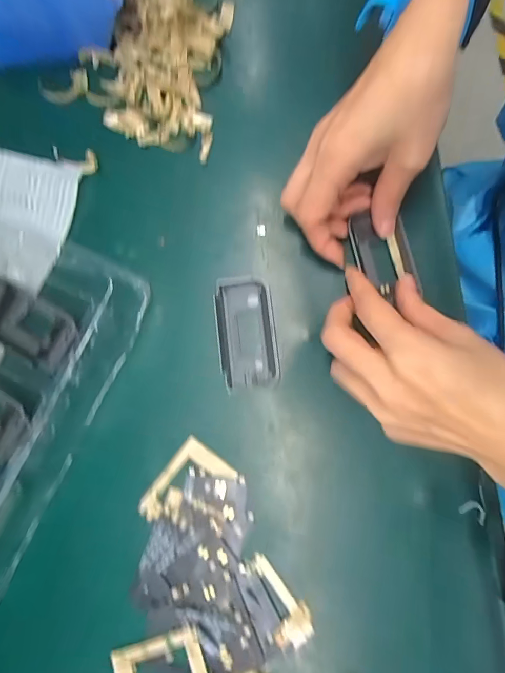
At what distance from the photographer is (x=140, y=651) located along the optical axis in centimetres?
25.1

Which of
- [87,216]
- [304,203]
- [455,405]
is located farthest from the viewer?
[87,216]

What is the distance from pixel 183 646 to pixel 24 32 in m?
0.426

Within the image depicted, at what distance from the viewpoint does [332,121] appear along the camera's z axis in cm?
21.9

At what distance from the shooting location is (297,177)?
25.0 cm

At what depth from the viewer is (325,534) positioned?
254 mm

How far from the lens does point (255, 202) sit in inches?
11.50

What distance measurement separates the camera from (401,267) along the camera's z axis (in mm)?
264

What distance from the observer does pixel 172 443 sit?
0.878 feet

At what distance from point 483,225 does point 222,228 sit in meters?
0.274

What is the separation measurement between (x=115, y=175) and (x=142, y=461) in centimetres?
20.7

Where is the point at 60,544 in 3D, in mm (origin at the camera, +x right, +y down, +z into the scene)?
(-117, 131, 270)

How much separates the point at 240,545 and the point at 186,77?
0.336 m

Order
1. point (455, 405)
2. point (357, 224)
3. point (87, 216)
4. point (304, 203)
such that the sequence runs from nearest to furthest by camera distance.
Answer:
point (455, 405) < point (304, 203) < point (357, 224) < point (87, 216)

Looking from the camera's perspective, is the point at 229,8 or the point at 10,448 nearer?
the point at 10,448

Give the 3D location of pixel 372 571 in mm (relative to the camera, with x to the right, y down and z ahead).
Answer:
(80, 149, 248)

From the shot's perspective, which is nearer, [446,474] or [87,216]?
[446,474]

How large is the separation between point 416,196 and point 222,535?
26.1 centimetres

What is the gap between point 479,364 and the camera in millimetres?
190

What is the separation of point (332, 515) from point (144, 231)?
0.235 m

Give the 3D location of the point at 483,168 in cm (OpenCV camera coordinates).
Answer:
(28.9, -20.7, 44.5)

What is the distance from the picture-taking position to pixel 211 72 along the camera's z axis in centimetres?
30.4
